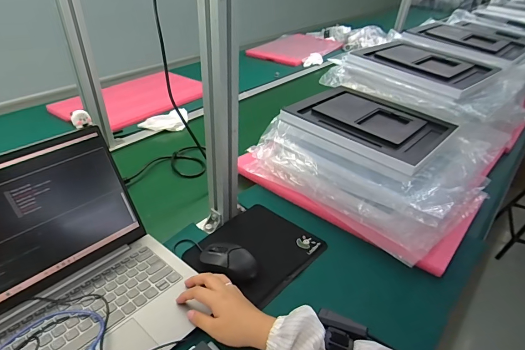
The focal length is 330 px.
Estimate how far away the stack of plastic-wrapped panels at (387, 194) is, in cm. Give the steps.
Endpoints: (267, 126), (476, 215)
Actual span ≈ 48.9 cm
Span in the image = √((476 - 267)² + (215 - 126)²) = 227 px
Depth = focal length · actual span / span in the image = 330 · 48.9 / 227 = 71.1 cm
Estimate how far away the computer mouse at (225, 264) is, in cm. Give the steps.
Endpoints: (201, 249), (257, 273)
Actual span ≈ 10.3 cm
Span in the image = √((257 - 201)² + (273 - 249)²) = 61 px
Depth = focal length · actual span / span in the image = 330 · 10.3 / 61 = 55.7 cm
